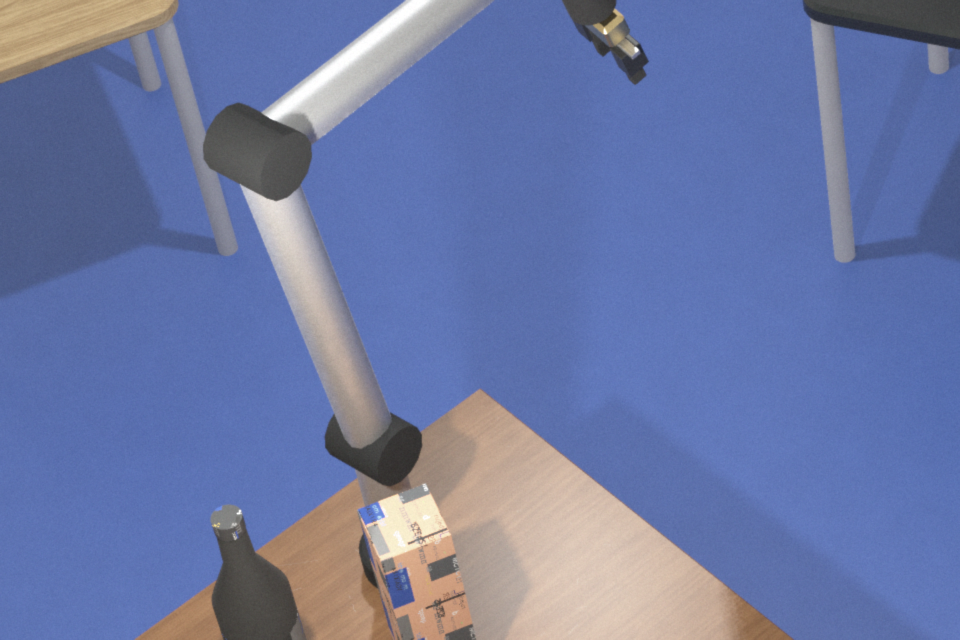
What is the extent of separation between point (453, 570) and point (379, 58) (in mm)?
507

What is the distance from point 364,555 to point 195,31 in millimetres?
1746

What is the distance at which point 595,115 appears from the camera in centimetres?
468.4

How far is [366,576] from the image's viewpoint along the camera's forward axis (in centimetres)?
336.9

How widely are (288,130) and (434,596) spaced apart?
52.1 cm

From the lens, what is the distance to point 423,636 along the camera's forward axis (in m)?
3.190

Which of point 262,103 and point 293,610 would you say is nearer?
point 293,610

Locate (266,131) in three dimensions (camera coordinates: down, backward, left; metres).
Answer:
(-0.164, -2.882, 0.185)

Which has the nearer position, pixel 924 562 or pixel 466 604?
pixel 466 604

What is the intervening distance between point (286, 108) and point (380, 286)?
1.609 metres

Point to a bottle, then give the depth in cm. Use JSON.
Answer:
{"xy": [250, 587], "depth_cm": 310.1}

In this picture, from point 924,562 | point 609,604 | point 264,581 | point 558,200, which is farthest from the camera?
point 558,200

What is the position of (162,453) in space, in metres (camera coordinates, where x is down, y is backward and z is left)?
(0.176, -4.366, 0.418)

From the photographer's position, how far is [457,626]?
10.494 ft

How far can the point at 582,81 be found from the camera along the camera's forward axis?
4736 millimetres

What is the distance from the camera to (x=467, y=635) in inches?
126.49

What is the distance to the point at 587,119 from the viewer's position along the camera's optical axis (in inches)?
184.30

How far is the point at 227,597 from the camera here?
3.110 meters
